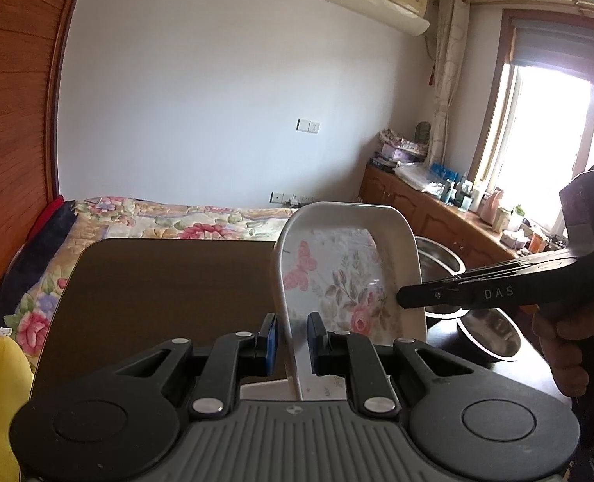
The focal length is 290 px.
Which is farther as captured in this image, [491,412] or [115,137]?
[115,137]

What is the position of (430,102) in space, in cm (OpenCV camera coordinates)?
(111.3, -117.4, 204.9)

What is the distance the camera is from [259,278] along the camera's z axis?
36.7cm

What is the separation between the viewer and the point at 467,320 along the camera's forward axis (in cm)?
36.5

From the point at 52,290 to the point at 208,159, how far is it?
1.514m

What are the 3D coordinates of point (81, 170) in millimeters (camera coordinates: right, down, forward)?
(-1532, -519, 1595)

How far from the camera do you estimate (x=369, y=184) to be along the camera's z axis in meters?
2.230

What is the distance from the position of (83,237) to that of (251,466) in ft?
3.532

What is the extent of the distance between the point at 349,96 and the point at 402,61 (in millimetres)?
572

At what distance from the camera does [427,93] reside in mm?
2050

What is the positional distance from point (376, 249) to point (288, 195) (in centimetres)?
205.5

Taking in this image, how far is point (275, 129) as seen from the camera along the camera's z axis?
76.23 inches

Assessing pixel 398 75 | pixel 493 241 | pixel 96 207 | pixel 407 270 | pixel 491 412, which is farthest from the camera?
pixel 398 75

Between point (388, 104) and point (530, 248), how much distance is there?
1.514 m

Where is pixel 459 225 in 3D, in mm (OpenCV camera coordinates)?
(896, -92, 1425)

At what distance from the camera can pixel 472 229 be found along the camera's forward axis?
1342 millimetres

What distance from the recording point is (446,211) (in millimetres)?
1518

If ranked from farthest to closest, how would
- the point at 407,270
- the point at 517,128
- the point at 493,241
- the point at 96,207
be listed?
1. the point at 517,128
2. the point at 493,241
3. the point at 96,207
4. the point at 407,270

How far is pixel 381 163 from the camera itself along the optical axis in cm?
210.3

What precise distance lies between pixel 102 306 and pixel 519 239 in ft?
5.335

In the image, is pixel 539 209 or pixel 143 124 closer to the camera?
pixel 539 209

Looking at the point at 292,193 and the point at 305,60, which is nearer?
the point at 305,60

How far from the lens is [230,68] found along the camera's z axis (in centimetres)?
162.2
